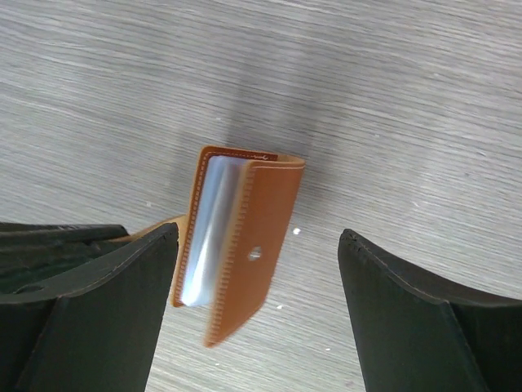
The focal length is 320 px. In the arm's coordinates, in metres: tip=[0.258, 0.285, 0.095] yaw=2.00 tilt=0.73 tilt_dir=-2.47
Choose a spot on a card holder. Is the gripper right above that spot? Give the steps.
Card holder: pixel (258, 199)
Where the gripper would land: (267, 220)
Gap right in the picture ≈ -0.004 m
Gap up in the picture ≈ 0.013 m
Picture right, in the arm's axes = (cos(yaw), sin(yaw)) = (cos(2.00), sin(2.00)) = (-0.416, 0.909)
Picture up, in the arm's axes = (-sin(yaw), cos(yaw)) = (-0.909, -0.416)
Move = gap right · picture right + gap up · picture up = -0.004 · (-0.416, 0.909) + 0.013 · (-0.909, -0.416) = (-0.010, -0.009) m
Target = tip + move = (0.258, 0.285) + (-0.010, -0.009) = (0.248, 0.276) m
Length of the move = √((-0.010)² + (-0.009)²) = 0.013 m
Lined up (within 0.02 m)? 0.013 < 0.02, so yes
